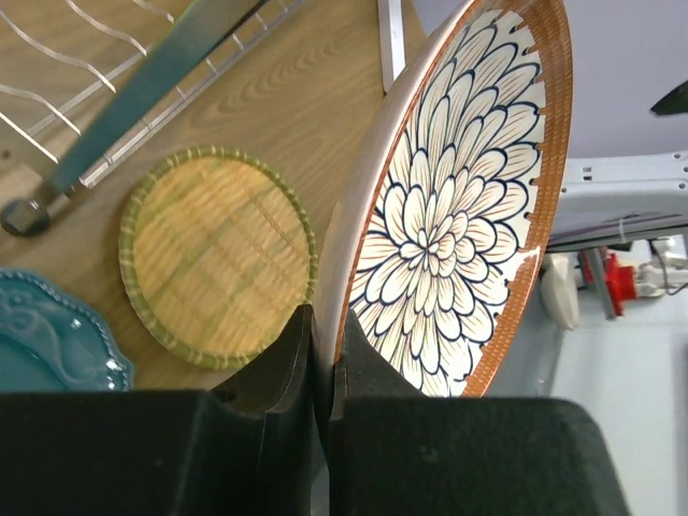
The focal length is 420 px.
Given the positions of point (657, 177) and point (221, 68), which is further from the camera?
point (657, 177)

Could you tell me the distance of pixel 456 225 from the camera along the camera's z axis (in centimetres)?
21.6

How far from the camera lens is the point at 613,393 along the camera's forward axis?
7.016ft

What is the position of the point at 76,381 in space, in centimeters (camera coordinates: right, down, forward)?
(-16.4, 7.1, 25.3)

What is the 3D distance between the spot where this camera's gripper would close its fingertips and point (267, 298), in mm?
229

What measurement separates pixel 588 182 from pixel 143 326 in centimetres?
44.4

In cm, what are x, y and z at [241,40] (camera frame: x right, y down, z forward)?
(-10.0, -21.2, 39.6)

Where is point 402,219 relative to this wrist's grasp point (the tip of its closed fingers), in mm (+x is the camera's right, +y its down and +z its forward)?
(29, -36, 21)

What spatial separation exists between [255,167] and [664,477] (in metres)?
2.216

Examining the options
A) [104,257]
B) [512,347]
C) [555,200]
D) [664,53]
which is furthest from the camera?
[512,347]

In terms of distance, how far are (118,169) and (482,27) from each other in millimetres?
260

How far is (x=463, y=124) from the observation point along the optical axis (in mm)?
185

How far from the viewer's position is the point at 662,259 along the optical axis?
124.9cm

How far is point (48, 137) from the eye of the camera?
26.9cm

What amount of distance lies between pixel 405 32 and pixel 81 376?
24.10 inches

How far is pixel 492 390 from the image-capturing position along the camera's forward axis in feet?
2.259

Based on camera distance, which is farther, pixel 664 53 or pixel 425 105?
pixel 664 53

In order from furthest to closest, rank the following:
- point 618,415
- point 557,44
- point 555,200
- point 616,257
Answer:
point 618,415 > point 616,257 > point 555,200 > point 557,44

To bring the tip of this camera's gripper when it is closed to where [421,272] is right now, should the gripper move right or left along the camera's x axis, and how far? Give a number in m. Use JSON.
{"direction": "right", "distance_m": 0.041}

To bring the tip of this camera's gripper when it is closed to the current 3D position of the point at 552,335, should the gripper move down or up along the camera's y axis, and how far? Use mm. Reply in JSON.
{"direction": "down", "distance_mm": 144}

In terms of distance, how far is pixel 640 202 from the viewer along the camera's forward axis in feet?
1.446

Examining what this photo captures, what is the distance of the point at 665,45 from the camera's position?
23.29 inches

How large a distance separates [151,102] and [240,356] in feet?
0.808

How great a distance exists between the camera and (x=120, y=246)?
27.5 cm

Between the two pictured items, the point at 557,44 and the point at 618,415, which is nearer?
the point at 557,44

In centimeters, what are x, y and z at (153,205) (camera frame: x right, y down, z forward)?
(-13.8, -4.1, 29.8)

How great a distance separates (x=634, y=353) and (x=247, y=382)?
9.082 feet
